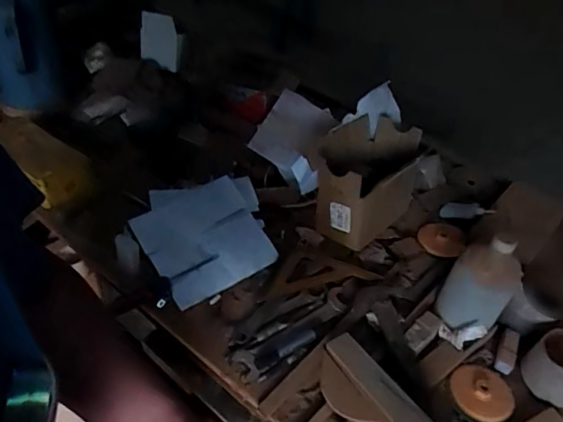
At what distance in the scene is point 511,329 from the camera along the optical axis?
827 mm

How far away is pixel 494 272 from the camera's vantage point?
29.52 inches

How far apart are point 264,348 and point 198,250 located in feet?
0.812

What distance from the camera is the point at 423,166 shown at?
42.63 inches

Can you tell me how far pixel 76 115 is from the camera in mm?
1087

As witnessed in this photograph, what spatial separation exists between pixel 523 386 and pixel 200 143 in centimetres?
81.6

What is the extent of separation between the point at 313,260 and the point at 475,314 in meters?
0.287

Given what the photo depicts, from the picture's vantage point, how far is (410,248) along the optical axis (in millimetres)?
935

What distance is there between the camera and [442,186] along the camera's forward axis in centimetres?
106.4

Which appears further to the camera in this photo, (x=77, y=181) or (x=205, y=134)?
(x=205, y=134)

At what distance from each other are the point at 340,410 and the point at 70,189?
23.02 inches

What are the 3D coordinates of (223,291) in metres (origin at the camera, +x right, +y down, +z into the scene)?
(-0.100, 0.139, 0.846)

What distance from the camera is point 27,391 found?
0.281 meters

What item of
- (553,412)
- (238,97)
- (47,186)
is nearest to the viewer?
(553,412)

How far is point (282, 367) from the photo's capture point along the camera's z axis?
2.462 feet

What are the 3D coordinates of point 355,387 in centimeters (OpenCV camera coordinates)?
(10.7, 25.5, 70.8)

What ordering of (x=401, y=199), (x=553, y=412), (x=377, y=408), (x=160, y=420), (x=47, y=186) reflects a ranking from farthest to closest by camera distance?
1. (x=401, y=199)
2. (x=47, y=186)
3. (x=553, y=412)
4. (x=377, y=408)
5. (x=160, y=420)

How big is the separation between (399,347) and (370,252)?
0.203 meters

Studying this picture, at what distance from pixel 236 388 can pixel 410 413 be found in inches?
9.85

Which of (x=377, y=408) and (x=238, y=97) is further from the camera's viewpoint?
(x=238, y=97)

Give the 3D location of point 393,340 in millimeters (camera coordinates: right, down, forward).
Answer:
(178, 206, 781)

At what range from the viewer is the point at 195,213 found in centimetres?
95.8
